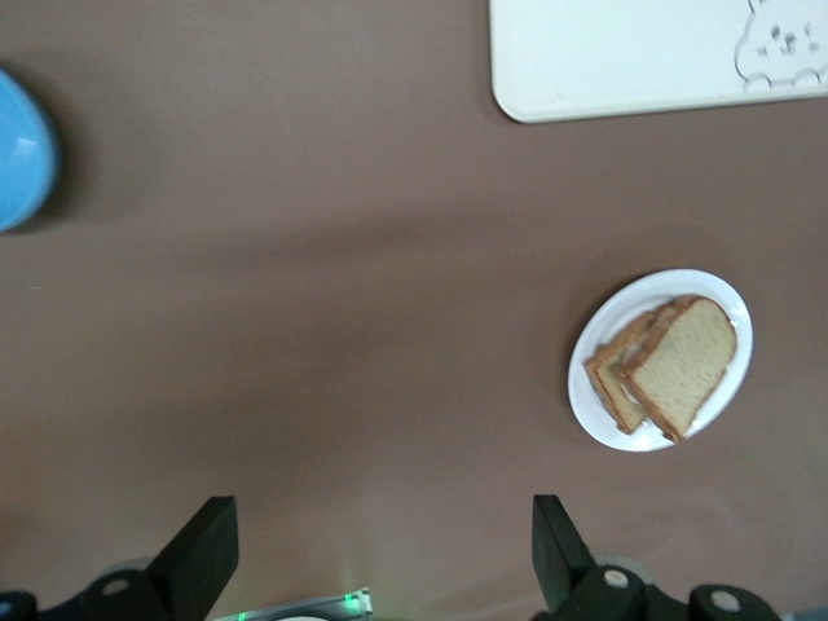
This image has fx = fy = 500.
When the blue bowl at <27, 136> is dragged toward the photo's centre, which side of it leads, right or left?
Right
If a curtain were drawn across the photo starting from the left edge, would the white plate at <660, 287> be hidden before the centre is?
No
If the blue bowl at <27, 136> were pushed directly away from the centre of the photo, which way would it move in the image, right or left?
Left
